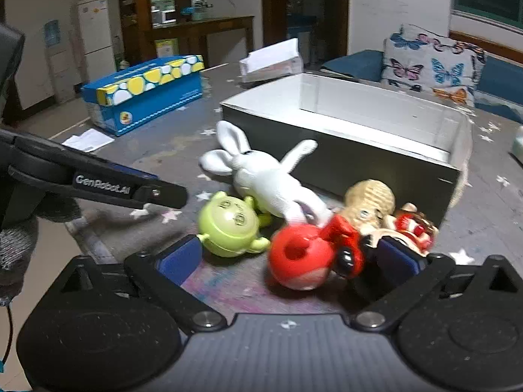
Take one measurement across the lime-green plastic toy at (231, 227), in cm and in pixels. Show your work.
True span: about 5.4 cm
Opposite edges: (225, 192), (236, 257)
Span in pixels = sqrt((236 - 225)^2 + (257 - 192)^2) = 66 px
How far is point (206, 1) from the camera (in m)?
2.557
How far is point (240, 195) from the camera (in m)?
0.293
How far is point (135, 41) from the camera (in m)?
3.510
